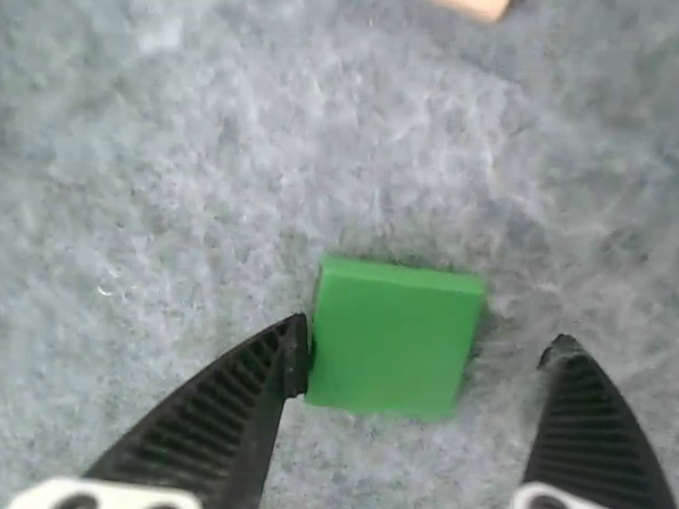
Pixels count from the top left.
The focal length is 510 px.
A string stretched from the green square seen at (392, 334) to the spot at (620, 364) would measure 58 mm.
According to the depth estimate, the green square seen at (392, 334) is 113 mm from the camera.
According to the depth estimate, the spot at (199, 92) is 106 mm from the camera.
